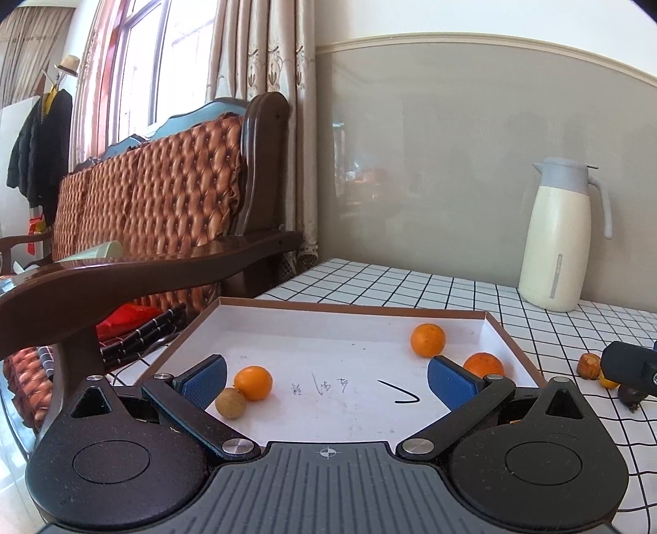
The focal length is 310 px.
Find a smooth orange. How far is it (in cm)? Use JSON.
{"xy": [254, 380], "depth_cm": 24.6}
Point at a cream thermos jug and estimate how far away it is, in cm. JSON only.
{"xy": [557, 245], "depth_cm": 41.1}
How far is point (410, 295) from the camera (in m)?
0.52
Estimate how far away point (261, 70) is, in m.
0.63
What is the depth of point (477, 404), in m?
0.07
